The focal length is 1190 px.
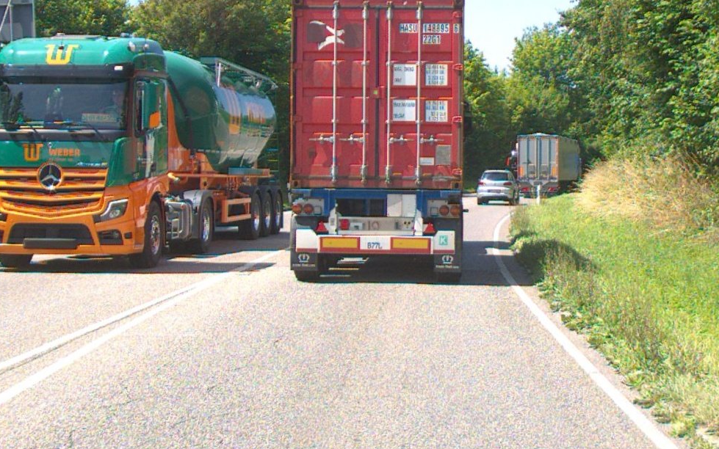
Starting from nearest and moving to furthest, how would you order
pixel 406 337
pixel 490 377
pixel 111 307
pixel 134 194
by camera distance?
pixel 490 377, pixel 406 337, pixel 111 307, pixel 134 194

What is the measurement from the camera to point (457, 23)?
15.8 metres

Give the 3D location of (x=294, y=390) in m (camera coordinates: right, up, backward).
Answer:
(-0.45, -1.08, -8.19)

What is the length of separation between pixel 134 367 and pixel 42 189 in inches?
413

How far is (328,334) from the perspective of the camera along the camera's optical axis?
11053 mm

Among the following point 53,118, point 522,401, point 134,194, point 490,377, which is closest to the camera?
point 522,401

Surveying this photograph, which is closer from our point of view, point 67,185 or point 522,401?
point 522,401

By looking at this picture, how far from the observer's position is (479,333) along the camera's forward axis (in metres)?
11.2

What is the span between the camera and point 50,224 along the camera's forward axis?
18.8 m

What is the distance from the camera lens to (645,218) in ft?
84.5

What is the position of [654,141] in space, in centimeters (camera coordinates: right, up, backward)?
(724, 194, -2895)

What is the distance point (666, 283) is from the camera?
13.1 metres

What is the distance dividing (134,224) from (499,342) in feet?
30.8

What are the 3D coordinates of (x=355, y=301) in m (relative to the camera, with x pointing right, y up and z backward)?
(-0.05, -0.86, -13.83)

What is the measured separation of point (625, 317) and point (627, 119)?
84.8ft

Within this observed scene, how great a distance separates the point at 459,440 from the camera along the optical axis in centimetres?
669

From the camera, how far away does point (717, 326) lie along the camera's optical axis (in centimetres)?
1104

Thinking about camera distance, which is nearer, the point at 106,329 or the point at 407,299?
the point at 106,329

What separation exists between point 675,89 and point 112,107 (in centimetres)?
1149

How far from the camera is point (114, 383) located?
8485 mm

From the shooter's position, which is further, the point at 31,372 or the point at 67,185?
the point at 67,185

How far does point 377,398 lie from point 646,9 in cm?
1611

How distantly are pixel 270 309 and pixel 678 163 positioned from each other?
13118 millimetres
